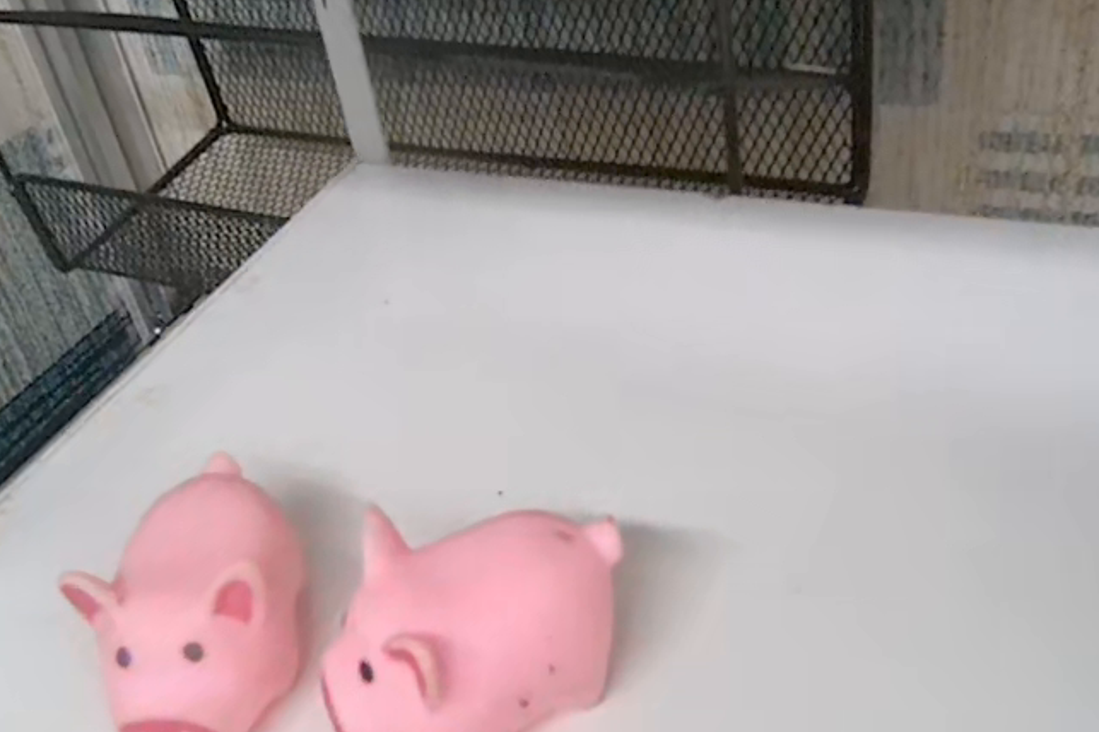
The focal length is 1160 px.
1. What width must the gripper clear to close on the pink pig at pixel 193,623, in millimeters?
around 37 mm
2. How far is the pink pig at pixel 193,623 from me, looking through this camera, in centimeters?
around 17.5 cm
